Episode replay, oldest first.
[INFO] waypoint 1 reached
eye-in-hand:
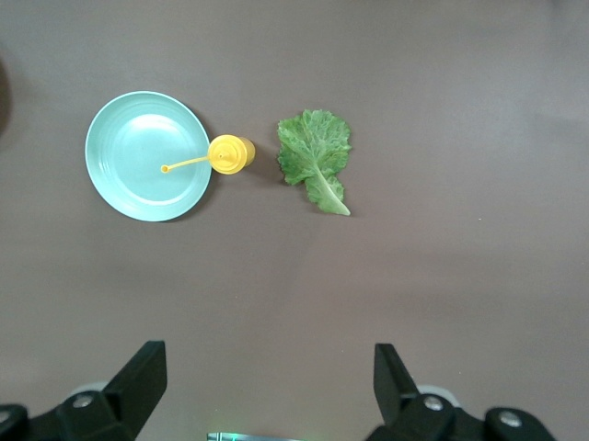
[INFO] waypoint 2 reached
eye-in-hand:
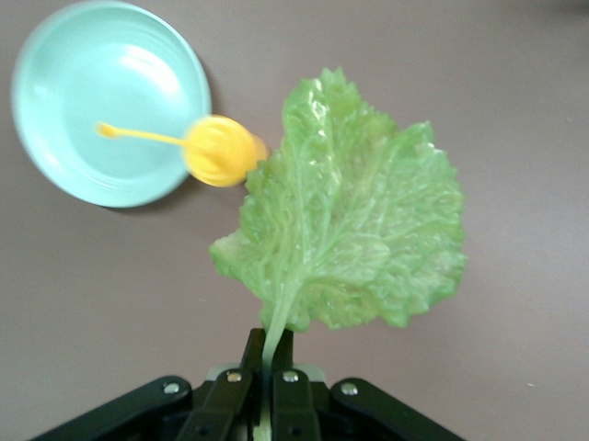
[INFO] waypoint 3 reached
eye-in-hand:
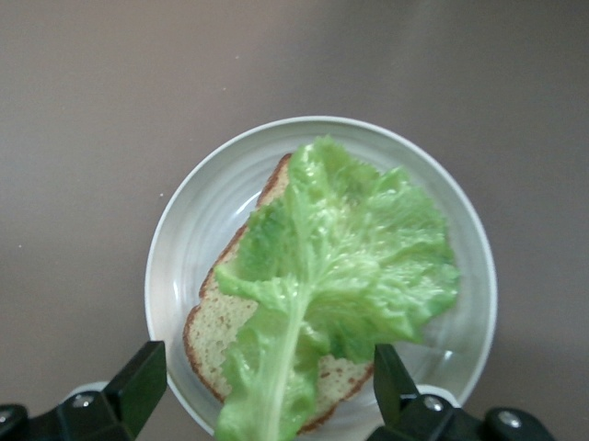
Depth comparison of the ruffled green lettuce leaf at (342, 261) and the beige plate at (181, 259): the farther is the beige plate.
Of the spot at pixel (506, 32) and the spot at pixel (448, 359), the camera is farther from the spot at pixel (506, 32).
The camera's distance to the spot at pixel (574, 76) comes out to 21.5 cm.
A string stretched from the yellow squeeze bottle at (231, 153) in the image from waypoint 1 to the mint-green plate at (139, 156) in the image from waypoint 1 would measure 22.9 cm.
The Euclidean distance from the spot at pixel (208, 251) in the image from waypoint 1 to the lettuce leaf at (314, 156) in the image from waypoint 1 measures 23.9 cm.
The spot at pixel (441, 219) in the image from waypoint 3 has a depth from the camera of 19.5 cm.
